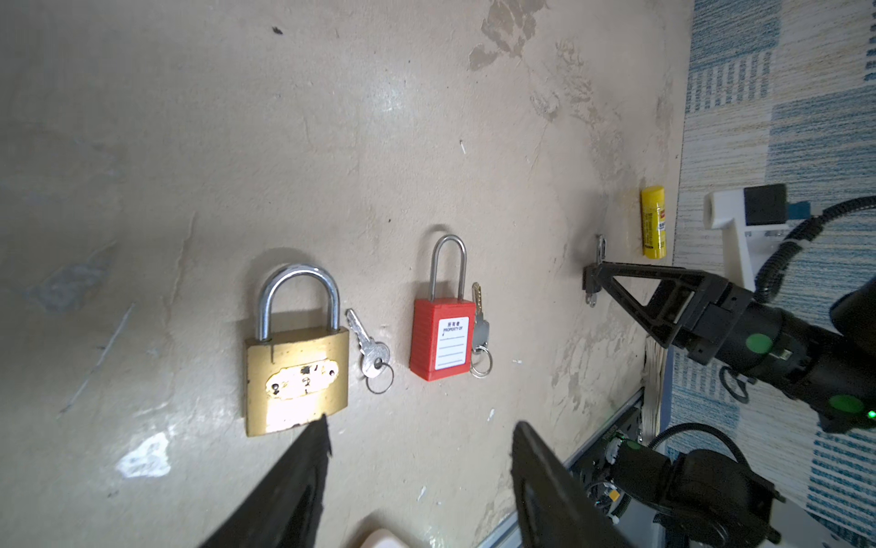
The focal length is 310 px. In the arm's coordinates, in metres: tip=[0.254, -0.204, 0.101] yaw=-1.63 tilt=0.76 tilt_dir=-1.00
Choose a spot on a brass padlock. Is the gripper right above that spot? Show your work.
Brass padlock: pixel (295, 375)
Going straight down, the gripper lands at: (327, 370)
Error right in the picture ≈ -0.015 m
Error up in the picture ≈ 0.001 m
Picture right, in the arm's axes = (cos(yaw), sin(yaw)) = (cos(-1.63), sin(-1.63)) = (-0.059, -0.998)
Picture up, in the arm's axes = (-sin(yaw), cos(yaw)) = (0.998, -0.059)
Move = error right × picture right + error up × picture up = -0.015 × (-0.059, -0.998) + 0.001 × (0.998, -0.059) = (0.002, 0.015) m
Target = tip + move = (0.254, -0.204) + (0.002, 0.015) = (0.256, -0.189) m
Length of the move = √(0.002² + 0.015²) = 0.015 m
Lined up (within 0.02 m)? 0.015 < 0.02, so yes
